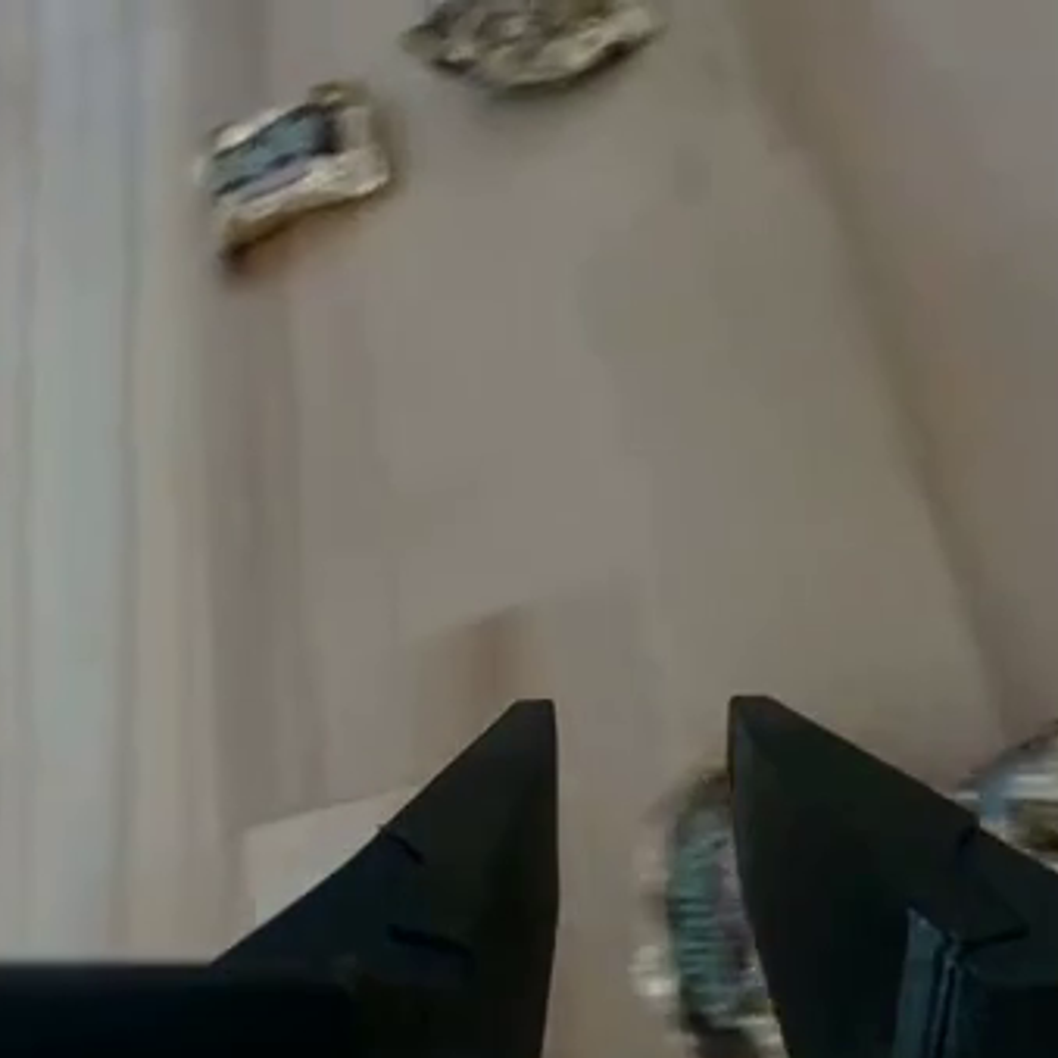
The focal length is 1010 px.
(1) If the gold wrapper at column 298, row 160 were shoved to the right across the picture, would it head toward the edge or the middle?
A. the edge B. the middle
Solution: B
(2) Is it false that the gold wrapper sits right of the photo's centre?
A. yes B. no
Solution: A
